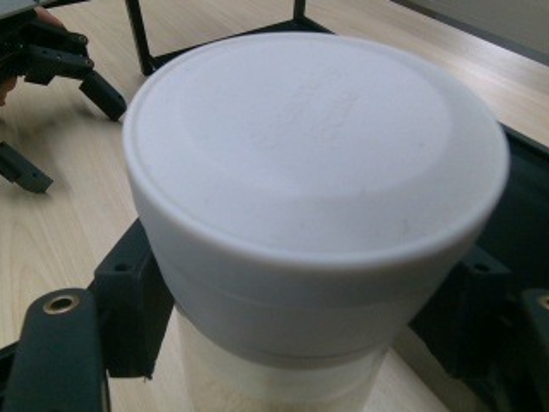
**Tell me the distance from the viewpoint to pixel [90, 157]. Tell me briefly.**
Approximately 284 mm.

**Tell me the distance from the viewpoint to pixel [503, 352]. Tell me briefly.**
Approximately 72 mm.

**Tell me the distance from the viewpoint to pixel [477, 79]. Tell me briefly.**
Approximately 385 mm.

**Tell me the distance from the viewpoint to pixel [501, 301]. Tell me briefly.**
Approximately 73 mm.

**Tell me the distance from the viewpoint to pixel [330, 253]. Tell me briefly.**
Approximately 47 mm.

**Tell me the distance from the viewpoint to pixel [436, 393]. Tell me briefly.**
Approximately 178 mm.

